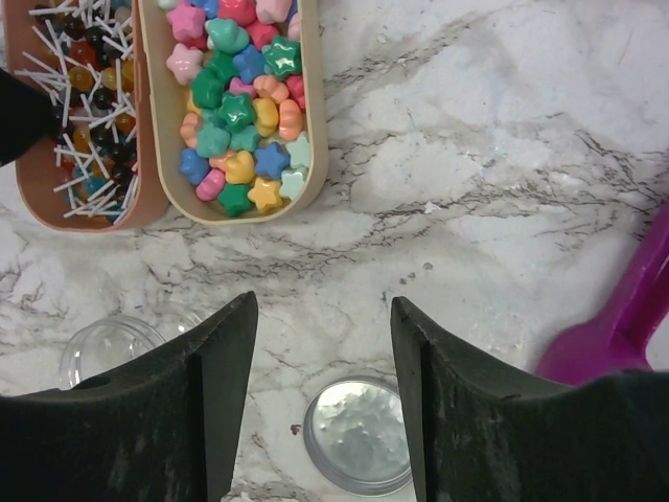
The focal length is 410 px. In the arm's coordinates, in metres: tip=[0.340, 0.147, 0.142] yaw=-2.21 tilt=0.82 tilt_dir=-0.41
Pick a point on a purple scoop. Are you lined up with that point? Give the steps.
Purple scoop: pixel (607, 344)
Where the gripper would land if lowered straight down: (376, 268)
Gap right in the image ≈ 0.131 m
Gap up in the image ≈ -0.039 m
Image right, in the arm's axes = (cos(yaw), sin(yaw)) = (cos(-2.21), sin(-2.21)) = (-0.597, -0.803)
Image up, in the arm's axes = (-sin(yaw), cos(yaw)) = (0.803, -0.597)
Move = gap right · image right + gap up · image up = 0.131 · (-0.597, -0.803) + (-0.039) · (0.803, -0.597) = (-0.110, -0.082) m
Target = tip + move = (0.340, 0.147) + (-0.110, -0.082) = (0.230, 0.065) m
Length of the move = √((-0.110)² + (-0.082)²) = 0.137 m
Lined up (within 0.02 m)? 0.137 ≥ 0.02, so no
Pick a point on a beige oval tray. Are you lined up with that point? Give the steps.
Beige oval tray: pixel (168, 94)
Where the gripper would land if lowered straight down: (376, 268)
Gap right in the image ≈ -0.126 m
Gap up in the image ≈ 0.114 m
Image right, in the arm's axes = (cos(yaw), sin(yaw)) = (cos(-2.21), sin(-2.21)) = (-0.597, -0.803)
Image up, in the arm's axes = (-sin(yaw), cos(yaw)) = (0.803, -0.597)
Move = gap right · image right + gap up · image up = -0.126 · (-0.597, -0.803) + 0.114 · (0.803, -0.597) = (0.167, 0.033) m
Target = tip + move = (0.340, 0.147) + (0.167, 0.033) = (0.507, 0.180) m
Length of the move = √(0.167² + 0.033²) = 0.170 m
Lined up (within 0.02 m)? 0.170 ≥ 0.02, so no
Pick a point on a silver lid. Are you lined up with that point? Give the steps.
Silver lid: pixel (353, 423)
Where the gripper would land if lowered straight down: (376, 268)
Gap right in the image ≈ -0.018 m
Gap up in the image ≈ -0.112 m
Image right, in the arm's axes = (cos(yaw), sin(yaw)) = (cos(-2.21), sin(-2.21)) = (-0.597, -0.803)
Image up, in the arm's axes = (-sin(yaw), cos(yaw)) = (0.803, -0.597)
Move = gap right · image right + gap up · image up = -0.018 · (-0.597, -0.803) + (-0.112) · (0.803, -0.597) = (-0.079, 0.081) m
Target = tip + move = (0.340, 0.147) + (-0.079, 0.081) = (0.261, 0.228) m
Length of the move = √((-0.079)² + 0.081²) = 0.113 m
Lined up (within 0.02 m)? 0.113 ≥ 0.02, so no
